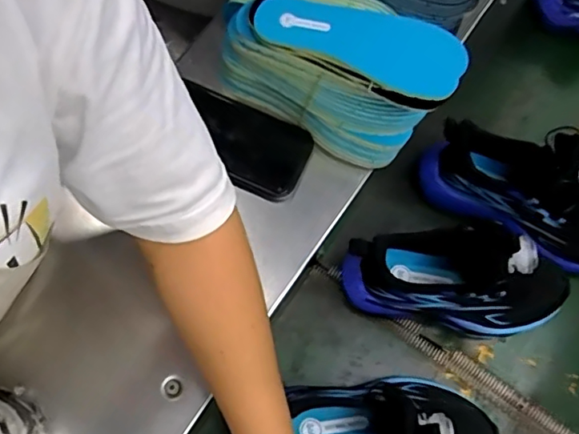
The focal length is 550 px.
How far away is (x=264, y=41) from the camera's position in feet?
1.556

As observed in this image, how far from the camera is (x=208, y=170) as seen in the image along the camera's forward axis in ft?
1.042

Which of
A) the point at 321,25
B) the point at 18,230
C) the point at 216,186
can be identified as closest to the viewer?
the point at 18,230

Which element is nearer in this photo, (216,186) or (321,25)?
(216,186)

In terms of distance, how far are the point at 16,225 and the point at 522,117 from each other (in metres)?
0.561

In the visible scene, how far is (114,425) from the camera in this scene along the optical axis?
0.594 metres

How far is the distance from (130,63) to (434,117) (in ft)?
1.436

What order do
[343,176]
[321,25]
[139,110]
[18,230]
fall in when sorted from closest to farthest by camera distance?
[18,230] < [139,110] < [321,25] < [343,176]

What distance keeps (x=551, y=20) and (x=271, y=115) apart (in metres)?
0.355

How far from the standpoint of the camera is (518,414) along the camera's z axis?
51.9 centimetres

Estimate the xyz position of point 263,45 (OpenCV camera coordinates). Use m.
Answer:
(-0.024, -0.150, 0.482)

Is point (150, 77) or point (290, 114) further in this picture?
point (290, 114)

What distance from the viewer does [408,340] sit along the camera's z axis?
53.2 centimetres

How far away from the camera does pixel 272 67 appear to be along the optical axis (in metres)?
0.505

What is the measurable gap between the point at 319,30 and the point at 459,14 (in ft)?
0.584

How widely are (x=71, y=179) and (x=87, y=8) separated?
90mm

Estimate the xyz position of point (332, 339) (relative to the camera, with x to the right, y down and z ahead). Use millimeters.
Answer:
(39, 114, 518)

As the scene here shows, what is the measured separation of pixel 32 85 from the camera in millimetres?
210

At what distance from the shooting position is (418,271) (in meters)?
0.523

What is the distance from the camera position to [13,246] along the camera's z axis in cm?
24.4

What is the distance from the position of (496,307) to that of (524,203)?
0.096 metres

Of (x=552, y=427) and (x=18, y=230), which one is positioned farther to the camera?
(x=552, y=427)

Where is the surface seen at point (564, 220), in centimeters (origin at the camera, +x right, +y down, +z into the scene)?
(24.3, 0.3, 51.2)
